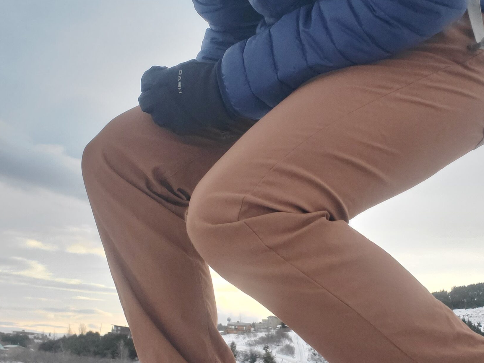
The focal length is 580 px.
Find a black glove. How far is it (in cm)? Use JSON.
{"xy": [186, 98], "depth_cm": 77.1}
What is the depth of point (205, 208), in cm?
62.2
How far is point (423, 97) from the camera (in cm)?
63.3
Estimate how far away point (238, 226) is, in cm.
59.6
